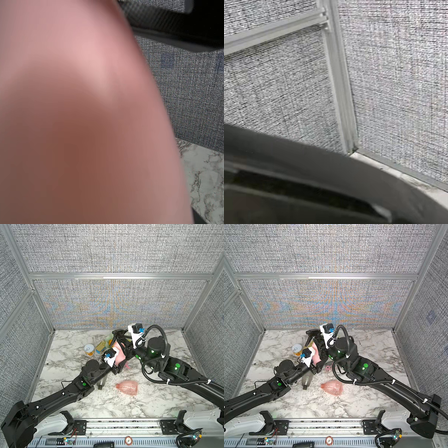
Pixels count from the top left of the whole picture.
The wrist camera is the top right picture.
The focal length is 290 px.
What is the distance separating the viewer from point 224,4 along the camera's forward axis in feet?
2.106

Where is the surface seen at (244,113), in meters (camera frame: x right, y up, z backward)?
(-0.208, -0.007, -0.709)

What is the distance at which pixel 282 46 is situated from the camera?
29.18 inches

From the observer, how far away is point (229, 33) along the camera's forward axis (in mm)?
657

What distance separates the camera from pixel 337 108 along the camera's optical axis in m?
0.892

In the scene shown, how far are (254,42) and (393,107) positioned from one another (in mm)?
364

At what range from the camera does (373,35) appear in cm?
72.7

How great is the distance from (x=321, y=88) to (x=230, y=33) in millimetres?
277

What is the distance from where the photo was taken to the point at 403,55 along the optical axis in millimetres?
681

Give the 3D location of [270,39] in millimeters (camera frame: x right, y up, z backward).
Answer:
(-147, 151, -715)

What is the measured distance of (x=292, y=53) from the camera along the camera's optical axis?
2.502ft

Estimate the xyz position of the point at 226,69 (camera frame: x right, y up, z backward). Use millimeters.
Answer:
(-228, 79, -668)

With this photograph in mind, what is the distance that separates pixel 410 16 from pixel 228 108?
1.460 ft

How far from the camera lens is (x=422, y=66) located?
0.652 m

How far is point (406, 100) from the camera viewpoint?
722 millimetres

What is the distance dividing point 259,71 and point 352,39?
0.824 ft
